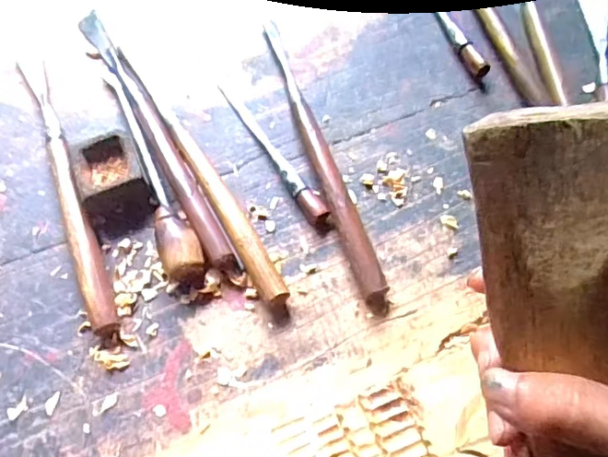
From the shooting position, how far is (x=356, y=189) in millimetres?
421

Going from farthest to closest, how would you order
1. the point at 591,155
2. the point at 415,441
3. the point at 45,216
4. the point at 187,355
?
the point at 45,216, the point at 187,355, the point at 415,441, the point at 591,155

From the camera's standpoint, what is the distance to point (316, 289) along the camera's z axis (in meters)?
0.388

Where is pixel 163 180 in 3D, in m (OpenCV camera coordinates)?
(-0.102, -0.035, 0.412)

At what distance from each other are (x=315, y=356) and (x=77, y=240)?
0.179 meters

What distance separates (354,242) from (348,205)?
0.028m

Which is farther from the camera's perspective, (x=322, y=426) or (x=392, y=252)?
(x=392, y=252)

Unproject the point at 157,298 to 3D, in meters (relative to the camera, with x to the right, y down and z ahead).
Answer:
(-0.099, 0.047, 0.385)

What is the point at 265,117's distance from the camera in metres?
0.451

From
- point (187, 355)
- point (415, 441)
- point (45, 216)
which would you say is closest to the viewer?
point (415, 441)

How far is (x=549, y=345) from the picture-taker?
21.4 cm

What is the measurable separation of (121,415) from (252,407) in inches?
3.23

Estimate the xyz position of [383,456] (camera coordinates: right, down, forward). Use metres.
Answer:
(0.045, 0.127, 0.318)

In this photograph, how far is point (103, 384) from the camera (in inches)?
14.25

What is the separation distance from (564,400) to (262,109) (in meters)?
0.324

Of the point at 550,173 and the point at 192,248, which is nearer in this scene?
the point at 550,173

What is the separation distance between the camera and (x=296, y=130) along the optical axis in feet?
1.460

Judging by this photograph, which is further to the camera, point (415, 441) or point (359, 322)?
point (359, 322)

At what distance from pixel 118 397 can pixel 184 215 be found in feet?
0.423

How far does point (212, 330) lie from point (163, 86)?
206 mm

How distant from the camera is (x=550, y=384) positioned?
0.205 meters

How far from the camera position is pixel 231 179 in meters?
0.426

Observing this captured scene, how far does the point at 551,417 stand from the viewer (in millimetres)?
201
